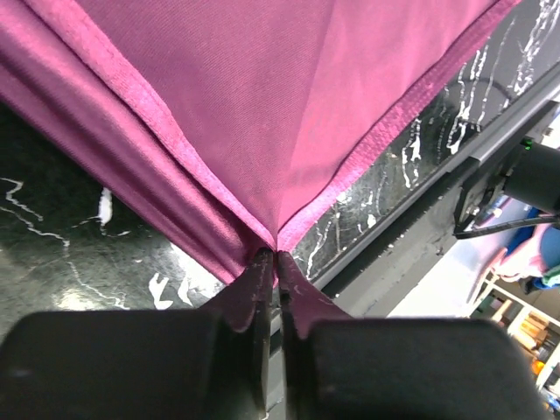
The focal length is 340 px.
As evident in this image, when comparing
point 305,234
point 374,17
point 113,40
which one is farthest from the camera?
point 305,234

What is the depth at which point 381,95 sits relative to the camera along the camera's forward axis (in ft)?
0.560

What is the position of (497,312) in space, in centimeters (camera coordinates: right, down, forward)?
(229.2, 105.6, 358.0)

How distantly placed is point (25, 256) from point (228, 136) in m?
0.072

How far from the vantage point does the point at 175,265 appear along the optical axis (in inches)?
5.40

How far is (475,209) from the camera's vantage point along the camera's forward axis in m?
0.364

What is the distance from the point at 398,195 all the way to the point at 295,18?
0.530 ft

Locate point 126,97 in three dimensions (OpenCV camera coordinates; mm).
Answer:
(-42, -32, 92)

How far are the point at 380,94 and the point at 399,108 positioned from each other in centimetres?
2.0

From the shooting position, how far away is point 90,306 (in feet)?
0.393

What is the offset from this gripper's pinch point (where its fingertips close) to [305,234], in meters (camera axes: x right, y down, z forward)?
(0.016, -0.007, 0.041)

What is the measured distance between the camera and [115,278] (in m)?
0.121

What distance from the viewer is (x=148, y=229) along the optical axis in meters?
0.121

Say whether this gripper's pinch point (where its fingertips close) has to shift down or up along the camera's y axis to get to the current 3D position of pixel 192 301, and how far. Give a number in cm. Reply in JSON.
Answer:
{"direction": "down", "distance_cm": 2.1}

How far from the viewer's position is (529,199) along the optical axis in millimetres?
356

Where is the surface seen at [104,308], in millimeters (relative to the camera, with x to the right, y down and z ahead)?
(-65, 35, 124)

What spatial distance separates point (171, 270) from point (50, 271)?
4.3 centimetres

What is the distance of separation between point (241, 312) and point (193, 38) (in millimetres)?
78

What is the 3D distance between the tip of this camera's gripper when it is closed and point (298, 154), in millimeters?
46

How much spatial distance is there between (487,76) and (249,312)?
0.266 metres

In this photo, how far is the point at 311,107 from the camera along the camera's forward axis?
14.3cm

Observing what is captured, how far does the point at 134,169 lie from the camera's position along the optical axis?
3.95 inches

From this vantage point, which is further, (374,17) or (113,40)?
(374,17)

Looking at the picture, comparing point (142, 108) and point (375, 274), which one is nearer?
point (142, 108)

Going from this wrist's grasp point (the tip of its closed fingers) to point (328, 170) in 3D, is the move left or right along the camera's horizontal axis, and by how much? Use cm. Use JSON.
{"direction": "right", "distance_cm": 2.6}

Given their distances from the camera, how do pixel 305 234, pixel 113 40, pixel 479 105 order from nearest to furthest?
1. pixel 113 40
2. pixel 305 234
3. pixel 479 105

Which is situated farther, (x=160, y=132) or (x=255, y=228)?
(x=255, y=228)
